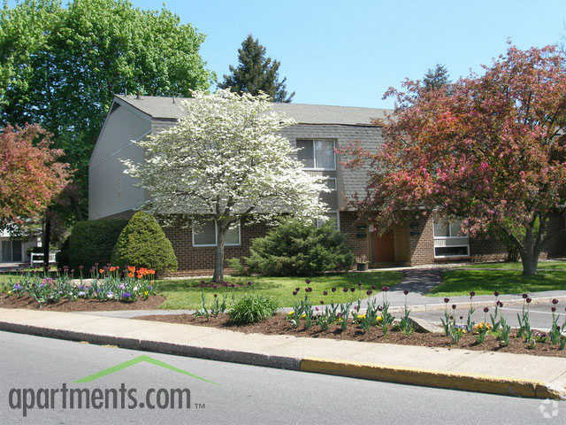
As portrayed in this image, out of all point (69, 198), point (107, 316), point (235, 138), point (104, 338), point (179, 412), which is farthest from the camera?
point (69, 198)

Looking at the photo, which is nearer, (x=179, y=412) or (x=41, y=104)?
(x=179, y=412)

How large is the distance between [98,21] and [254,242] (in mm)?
19156

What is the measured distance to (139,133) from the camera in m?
23.3

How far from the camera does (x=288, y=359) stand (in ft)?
23.4

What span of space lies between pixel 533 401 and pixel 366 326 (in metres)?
3.17

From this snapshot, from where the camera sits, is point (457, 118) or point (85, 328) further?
point (457, 118)

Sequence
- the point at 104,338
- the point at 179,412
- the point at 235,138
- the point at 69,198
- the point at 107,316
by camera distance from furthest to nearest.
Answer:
1. the point at 69,198
2. the point at 235,138
3. the point at 107,316
4. the point at 104,338
5. the point at 179,412

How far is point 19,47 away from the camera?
2942 centimetres

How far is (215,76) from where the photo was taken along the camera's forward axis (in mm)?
38969

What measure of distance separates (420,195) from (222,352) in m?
9.89

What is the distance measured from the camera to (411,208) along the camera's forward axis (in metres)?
19.0

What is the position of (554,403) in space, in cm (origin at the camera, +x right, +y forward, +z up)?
(267, 524, -187)

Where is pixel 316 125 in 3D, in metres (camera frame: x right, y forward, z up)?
(1.47, 23.69, 3.87)

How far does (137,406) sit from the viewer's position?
18.0 feet

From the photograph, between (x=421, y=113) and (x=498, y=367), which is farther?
(x=421, y=113)

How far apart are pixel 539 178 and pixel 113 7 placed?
28446 millimetres

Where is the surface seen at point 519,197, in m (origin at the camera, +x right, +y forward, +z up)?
(6.88, 15.52, 0.45)

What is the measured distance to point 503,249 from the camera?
2645 centimetres

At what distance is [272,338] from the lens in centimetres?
843

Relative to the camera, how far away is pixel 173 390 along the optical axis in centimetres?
607

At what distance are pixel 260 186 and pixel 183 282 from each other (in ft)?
15.6

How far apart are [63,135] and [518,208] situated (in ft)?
83.0
